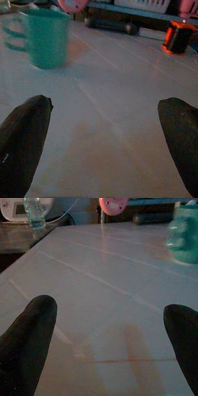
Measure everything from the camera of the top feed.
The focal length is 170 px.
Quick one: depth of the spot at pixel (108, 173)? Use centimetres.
approximately 15.3 cm
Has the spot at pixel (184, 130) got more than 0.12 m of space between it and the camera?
no
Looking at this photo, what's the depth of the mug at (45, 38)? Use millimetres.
approximately 268 mm
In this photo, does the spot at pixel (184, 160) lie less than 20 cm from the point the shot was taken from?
yes
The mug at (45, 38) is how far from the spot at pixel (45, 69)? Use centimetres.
approximately 6.0 cm
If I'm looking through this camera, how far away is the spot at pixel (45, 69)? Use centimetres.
approximately 30.7 cm
